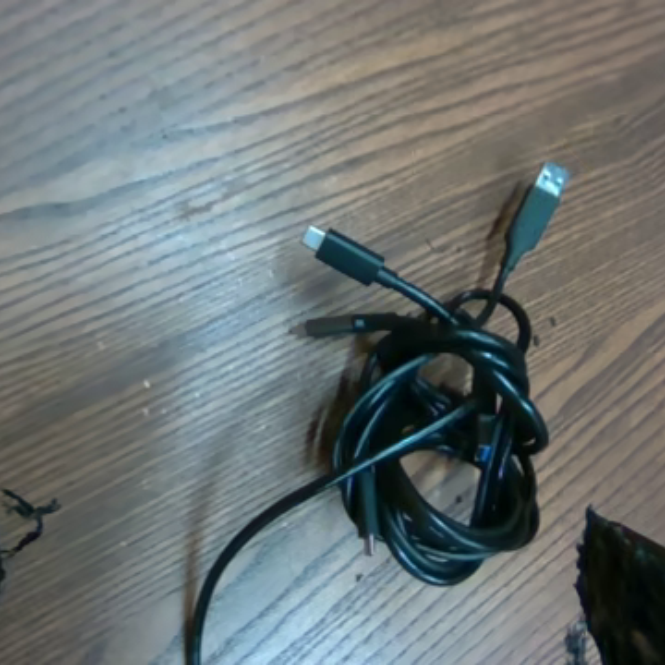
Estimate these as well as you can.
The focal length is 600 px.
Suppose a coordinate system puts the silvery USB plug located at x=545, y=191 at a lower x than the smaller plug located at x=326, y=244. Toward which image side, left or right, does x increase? Left
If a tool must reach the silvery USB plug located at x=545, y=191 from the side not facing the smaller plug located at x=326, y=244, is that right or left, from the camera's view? Right
